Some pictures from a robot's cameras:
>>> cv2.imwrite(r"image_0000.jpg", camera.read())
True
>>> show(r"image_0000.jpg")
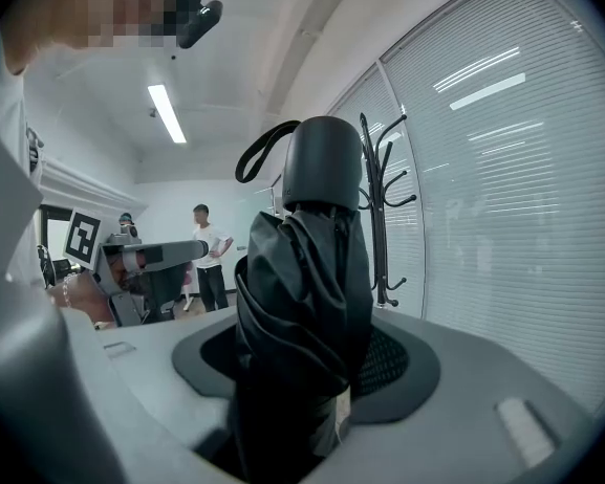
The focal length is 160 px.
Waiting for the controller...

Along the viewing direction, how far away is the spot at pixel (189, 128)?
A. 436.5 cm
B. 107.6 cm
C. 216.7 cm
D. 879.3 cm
C
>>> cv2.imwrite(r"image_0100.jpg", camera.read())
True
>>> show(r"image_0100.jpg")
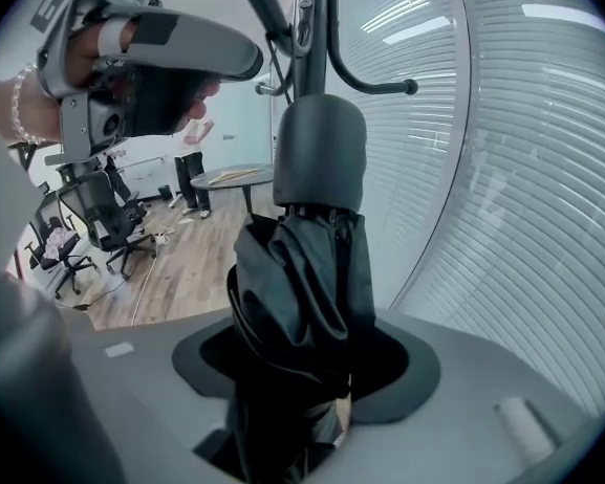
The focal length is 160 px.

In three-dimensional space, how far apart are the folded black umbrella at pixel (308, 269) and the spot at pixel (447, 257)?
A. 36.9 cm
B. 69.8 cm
A
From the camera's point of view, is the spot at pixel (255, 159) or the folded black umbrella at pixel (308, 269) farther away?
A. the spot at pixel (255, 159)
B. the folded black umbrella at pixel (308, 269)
A
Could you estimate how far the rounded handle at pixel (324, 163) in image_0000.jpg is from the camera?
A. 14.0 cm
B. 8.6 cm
B
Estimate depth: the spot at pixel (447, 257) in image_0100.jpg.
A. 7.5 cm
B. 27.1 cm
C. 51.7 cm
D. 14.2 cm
B
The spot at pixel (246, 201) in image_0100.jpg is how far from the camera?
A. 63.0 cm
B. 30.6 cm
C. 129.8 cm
C
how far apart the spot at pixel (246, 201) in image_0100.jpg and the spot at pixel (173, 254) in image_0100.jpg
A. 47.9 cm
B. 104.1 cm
B
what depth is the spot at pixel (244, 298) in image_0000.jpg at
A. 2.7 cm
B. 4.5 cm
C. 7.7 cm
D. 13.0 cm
C
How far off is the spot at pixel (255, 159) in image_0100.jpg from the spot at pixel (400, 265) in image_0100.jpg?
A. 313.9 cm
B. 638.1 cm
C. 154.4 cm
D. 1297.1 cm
A
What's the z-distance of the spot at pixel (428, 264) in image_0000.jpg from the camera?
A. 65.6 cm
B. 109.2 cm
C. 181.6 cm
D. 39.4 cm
A
